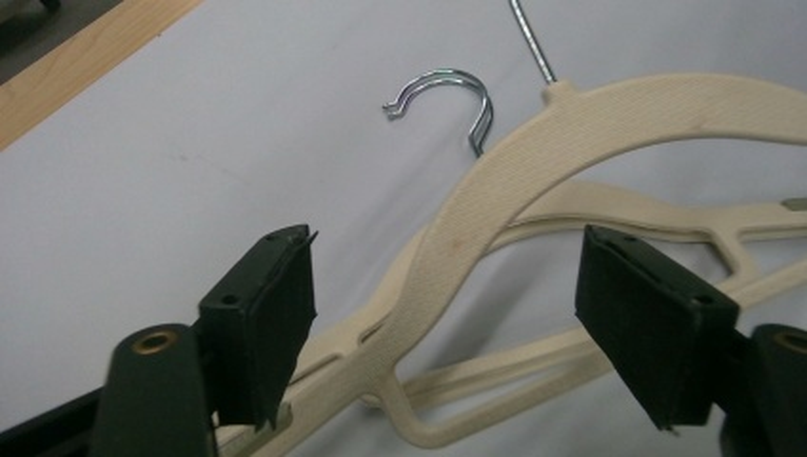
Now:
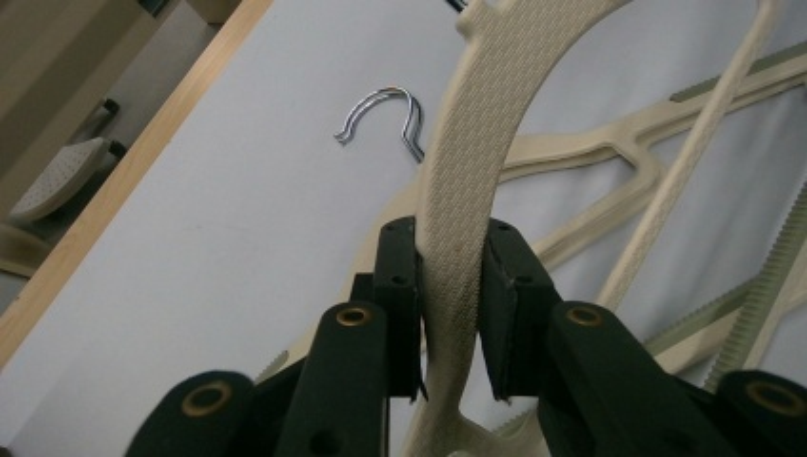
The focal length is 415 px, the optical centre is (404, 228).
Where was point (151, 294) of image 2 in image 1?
[101, 223]
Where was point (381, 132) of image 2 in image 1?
[441, 120]
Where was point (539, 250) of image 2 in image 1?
hidden
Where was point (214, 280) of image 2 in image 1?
[193, 233]
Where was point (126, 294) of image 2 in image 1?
[64, 212]
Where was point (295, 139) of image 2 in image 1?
[331, 92]
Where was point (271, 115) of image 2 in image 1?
[304, 49]
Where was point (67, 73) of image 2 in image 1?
out of view
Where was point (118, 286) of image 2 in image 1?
[55, 199]
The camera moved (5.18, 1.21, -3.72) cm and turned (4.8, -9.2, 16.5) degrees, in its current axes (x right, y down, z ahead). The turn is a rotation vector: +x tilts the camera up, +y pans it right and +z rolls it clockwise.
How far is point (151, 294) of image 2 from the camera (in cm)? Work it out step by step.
In image 1: (101, 223)
Lens distortion: small
With the camera's turn undone = (101, 223) rotated by (-4.8, 9.2, -16.5) degrees = (204, 326)
Disparity in x = 204 - 151 = 53 px
Pixels from centre = 204 - 404 = -200 px
Depth = (focal length × move right - pixels from centre × move ahead) / disparity = (415 × 5.18 - (-200) × (-3.72)) / 53 = (2149.7 - 744) / 53 = 1405.7 / 53 = 26.5 cm
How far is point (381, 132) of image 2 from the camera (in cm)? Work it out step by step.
In image 1: (441, 120)
Lens distortion: small
With the camera's turn undone = (441, 120) rotated by (-4.8, 9.2, -16.5) degrees = (480, 139)
Disparity in x = 480 - 381 = 99 px
Pixels from centre = 480 - 404 = 76 px
Depth = (focal length × move right - pixels from centre × move ahead) / disparity = (415 × 5.18 - 76 × (-3.72)) / 99 = (2149.7 - (-282.72)) / 99 = 2432.42 / 99 = 24.6 cm
